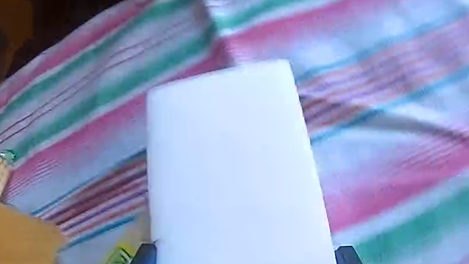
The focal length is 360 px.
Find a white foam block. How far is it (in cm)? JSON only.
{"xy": [239, 223], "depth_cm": 10.9}
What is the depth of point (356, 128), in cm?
14.6
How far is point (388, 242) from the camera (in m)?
0.125
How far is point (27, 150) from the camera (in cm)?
21.1
